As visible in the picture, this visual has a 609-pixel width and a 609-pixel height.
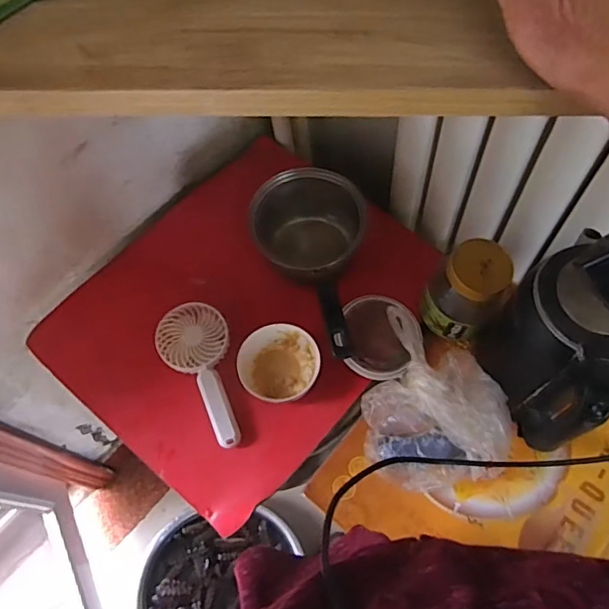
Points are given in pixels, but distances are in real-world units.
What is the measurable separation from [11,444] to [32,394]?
126mm

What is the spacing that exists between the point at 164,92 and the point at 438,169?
0.574 m

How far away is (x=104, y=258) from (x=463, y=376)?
61.6 centimetres

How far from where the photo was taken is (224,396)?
2.333ft

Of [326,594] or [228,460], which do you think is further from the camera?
[228,460]

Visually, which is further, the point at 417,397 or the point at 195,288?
the point at 195,288

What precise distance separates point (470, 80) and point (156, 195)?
0.707m

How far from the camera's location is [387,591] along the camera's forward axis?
24.0cm

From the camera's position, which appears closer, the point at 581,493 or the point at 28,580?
the point at 581,493

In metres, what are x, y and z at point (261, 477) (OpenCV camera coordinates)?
(-0.058, 0.239, 0.687)

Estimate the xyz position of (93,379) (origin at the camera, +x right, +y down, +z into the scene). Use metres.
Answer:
(-0.301, 0.110, 0.744)

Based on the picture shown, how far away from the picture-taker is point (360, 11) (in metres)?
0.290

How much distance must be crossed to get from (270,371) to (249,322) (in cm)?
9.3

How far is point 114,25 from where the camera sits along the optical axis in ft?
0.978

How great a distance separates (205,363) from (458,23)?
1.825ft

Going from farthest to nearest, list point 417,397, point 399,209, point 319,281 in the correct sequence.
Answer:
point 399,209 > point 319,281 > point 417,397

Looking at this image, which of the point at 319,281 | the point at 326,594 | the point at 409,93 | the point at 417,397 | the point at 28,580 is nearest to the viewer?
the point at 326,594

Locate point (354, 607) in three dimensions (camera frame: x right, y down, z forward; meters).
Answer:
(0.024, 0.143, 0.229)

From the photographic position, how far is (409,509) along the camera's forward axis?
25.81 inches

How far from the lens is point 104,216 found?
837 mm

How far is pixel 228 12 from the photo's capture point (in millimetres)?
298

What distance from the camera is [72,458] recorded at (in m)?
1.134

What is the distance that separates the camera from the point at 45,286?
0.834m
